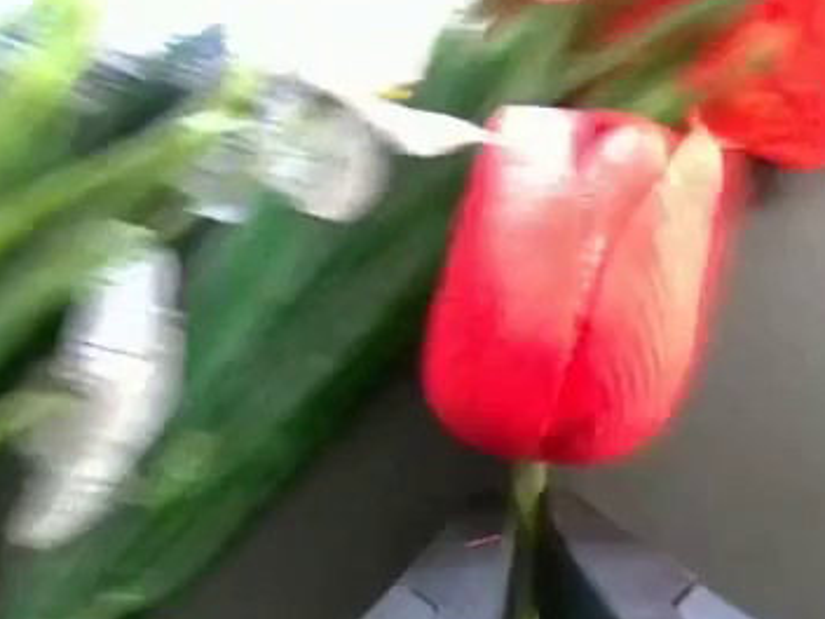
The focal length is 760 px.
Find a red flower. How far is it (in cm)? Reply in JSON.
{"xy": [568, 310], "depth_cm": 8.4}
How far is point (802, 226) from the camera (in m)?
0.129
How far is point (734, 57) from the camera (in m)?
0.106
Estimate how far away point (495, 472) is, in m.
0.111
